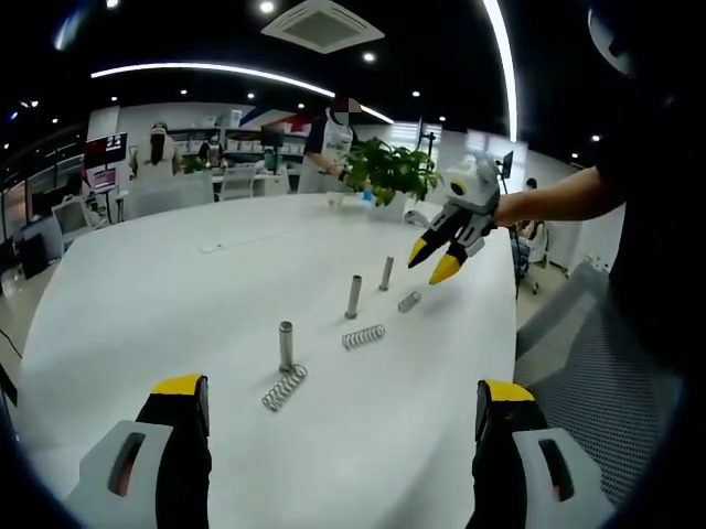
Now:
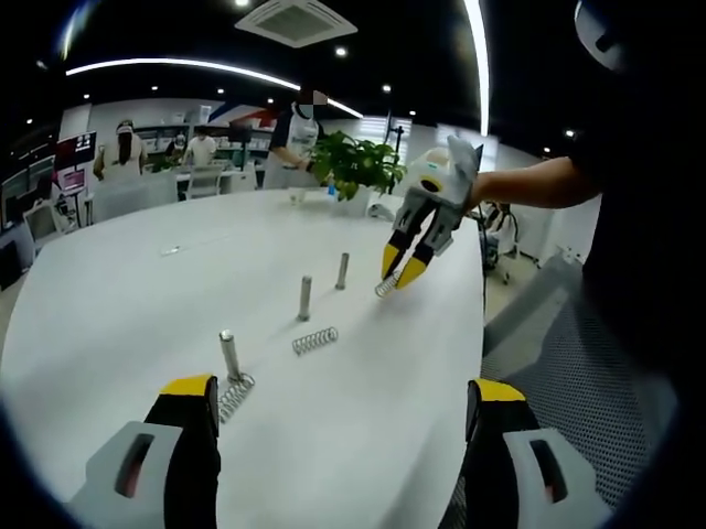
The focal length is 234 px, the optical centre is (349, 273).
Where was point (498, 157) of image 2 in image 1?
[527, 163]
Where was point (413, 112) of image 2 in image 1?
[442, 118]
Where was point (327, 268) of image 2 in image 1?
[367, 268]
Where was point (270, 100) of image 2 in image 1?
[301, 105]
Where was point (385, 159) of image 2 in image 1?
[421, 166]
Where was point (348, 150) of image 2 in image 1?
[384, 156]
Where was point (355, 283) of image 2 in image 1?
[398, 285]
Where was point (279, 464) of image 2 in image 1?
[329, 450]
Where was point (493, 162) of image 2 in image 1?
[523, 168]
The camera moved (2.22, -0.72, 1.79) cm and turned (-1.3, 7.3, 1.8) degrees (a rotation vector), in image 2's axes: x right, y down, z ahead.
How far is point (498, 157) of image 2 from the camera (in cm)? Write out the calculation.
Same point in image 1: (527, 163)
Lens distortion: too large to triangulate
Depth ≈ 369.3 cm
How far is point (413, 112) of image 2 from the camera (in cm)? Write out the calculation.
Same point in image 1: (442, 118)
Lens distortion: too large to triangulate
Depth ≈ 406.7 cm
